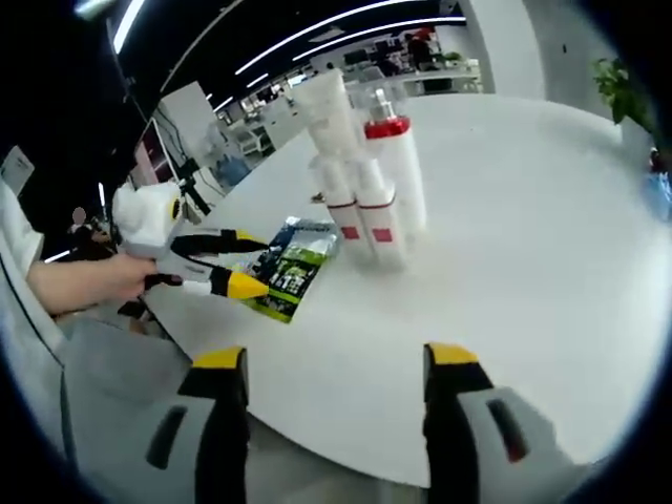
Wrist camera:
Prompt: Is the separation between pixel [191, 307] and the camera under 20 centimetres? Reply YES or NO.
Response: NO

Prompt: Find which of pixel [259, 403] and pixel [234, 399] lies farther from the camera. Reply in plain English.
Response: Of pixel [259, 403] and pixel [234, 399], the one farther from the camera is pixel [259, 403].

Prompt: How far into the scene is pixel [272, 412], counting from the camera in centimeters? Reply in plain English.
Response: The z-distance from the camera to pixel [272, 412] is 14.9 centimetres.

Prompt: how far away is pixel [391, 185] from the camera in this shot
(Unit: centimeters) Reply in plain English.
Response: The z-distance from the camera to pixel [391, 185] is 15.8 centimetres.

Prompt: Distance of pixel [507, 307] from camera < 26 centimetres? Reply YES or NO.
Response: YES

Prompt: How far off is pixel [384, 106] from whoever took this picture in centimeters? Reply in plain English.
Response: Along the camera's viewing axis, pixel [384, 106] is 14.6 centimetres out.

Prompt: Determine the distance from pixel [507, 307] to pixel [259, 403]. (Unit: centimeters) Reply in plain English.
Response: As the crow flies, pixel [507, 307] to pixel [259, 403] is 23.3 centimetres.

